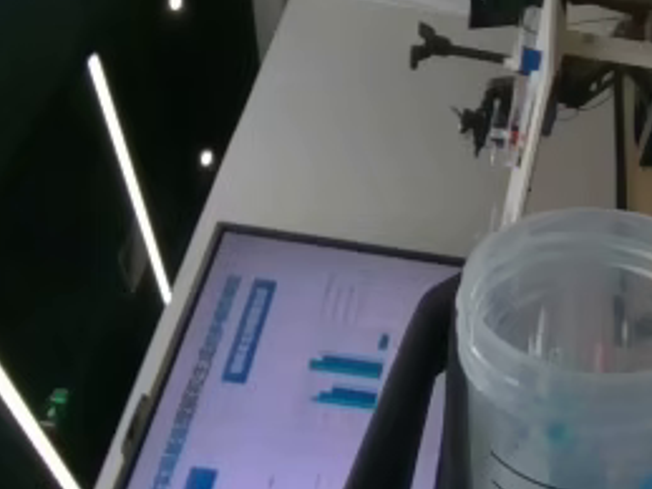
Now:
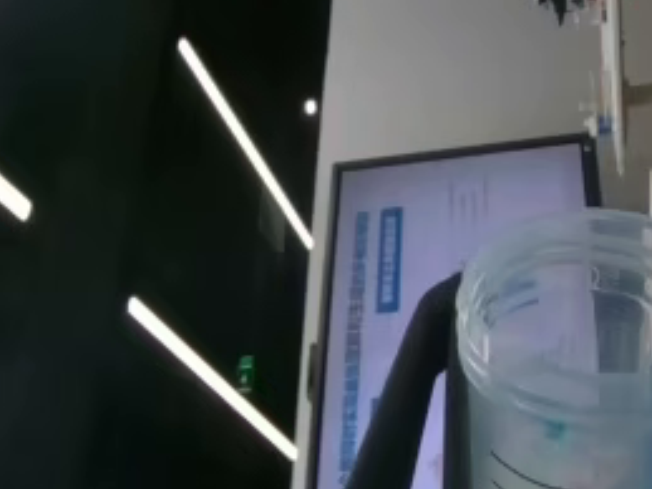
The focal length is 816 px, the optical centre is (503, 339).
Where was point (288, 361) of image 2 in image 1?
[108, 412]
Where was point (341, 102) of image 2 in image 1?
[240, 165]
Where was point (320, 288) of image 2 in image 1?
[168, 341]
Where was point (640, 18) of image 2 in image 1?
[549, 173]
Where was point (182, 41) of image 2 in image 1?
[94, 57]
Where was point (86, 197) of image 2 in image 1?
out of view
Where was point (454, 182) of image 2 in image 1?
[335, 272]
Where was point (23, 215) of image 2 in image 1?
out of view
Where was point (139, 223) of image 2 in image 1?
out of view
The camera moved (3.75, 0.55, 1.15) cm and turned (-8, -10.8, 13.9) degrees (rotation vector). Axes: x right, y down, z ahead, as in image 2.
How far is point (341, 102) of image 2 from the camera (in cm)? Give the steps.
Same point in image 1: (240, 165)
Lens distortion: small
With the camera's turn undone = (240, 165) rotated by (8, 10.8, -13.9) degrees = (348, 104)
Parallax in x = 348 - 341 = 7 px, too small to triangulate
Estimated depth ~ 399.1 cm
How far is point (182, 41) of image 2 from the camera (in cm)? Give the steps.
Same point in image 1: (94, 57)
Lens distortion: small
With the camera's turn undone = (94, 57) rotated by (8, 10.8, -13.9) degrees = (190, 40)
Parallax in x = 190 - 182 = 8 px, too small to triangulate
Estimated depth ~ 493.7 cm
